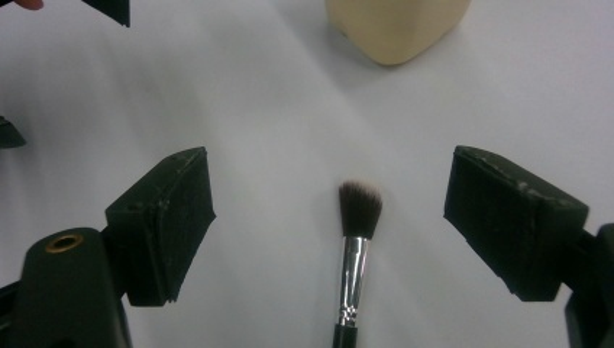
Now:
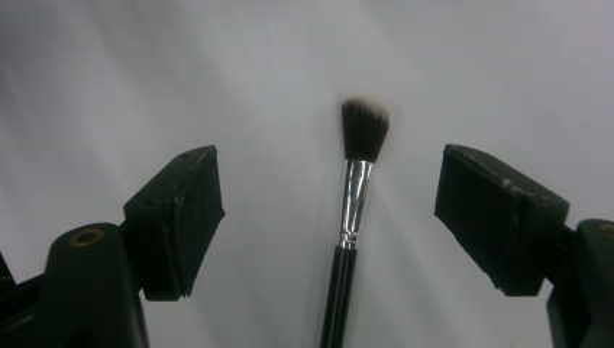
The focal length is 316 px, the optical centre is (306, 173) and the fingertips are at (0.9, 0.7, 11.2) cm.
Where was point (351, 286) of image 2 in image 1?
out of view
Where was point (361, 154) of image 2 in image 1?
[357, 230]
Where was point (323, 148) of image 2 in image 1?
[322, 227]
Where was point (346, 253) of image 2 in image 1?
[346, 331]
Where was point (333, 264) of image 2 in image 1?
[333, 343]
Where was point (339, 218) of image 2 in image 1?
[338, 294]
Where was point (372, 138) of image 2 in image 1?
[367, 216]
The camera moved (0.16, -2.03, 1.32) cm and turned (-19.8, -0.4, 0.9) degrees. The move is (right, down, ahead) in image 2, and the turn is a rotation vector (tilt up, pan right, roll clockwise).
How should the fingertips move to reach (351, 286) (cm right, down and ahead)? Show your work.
In image 1: out of view, so can't triangulate
Depth by eye ≈ 16.3 cm
Right of the camera = (x - centre x) × depth / focal length = (351 - 306) × 16.3 / 316 = 2.3 cm
Down from the camera = (y - centre y) × depth / focal length = (286 - 173) × 16.3 / 316 = 5.8 cm
From the fingertips = (right, down, depth) - fingertips = (2.3, 5.8, 16.3) - (0.9, 0.7, 11.2) = (1.4, 5.1, 5.1) cm
If I closed now, would that point be between the fingertips? no
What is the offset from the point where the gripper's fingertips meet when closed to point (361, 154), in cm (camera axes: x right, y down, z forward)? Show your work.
In image 1: (357, 230)
Lens distortion: small
With the camera's turn undone = (357, 230) rotated by (19.8, 0.4, -0.9) degrees = (359, 119)
Shift in y = 119 - 154 = -35 px
Pixels from centre = 119 - 173 = -54 px
Depth = (focal length × move down - pixels from centre × move ahead) / shift = (316 × (-2.03) - (-54) × 1.32) / (-35) = (-641.48 - (-71.28)) / (-35) = -570.2 / (-35) = 16.3 cm
Right of the camera = (x - centre x) × depth / focal length = (361 - 306) × 16.3 / 316 = 2.8 cm
Down from the camera = (y - centre y) × depth / focal length = (154 - 173) × 16.3 / 316 = -1.0 cm
From the fingertips = (right, down, depth) - fingertips = (2.8, -1.0, 16.3) - (0.9, 0.7, 11.2) = (1.9, -1.7, 5.1) cm
If I closed now, would that point be between the fingertips? no
